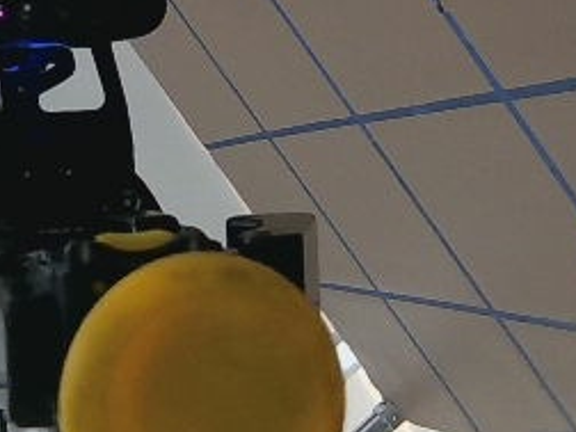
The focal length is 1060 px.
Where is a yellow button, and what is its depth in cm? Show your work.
Pixel: (202, 408)
Edges: (60, 403), (344, 403)
Size in pixels = 344 - 60 = 284 px
Actual size ≈ 3.8 cm
Depth = focal length * actual size / size in pixels = 1060 * 3.8 / 284 = 14.2 cm
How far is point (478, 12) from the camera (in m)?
0.77
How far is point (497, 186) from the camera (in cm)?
90.0
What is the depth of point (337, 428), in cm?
14.1
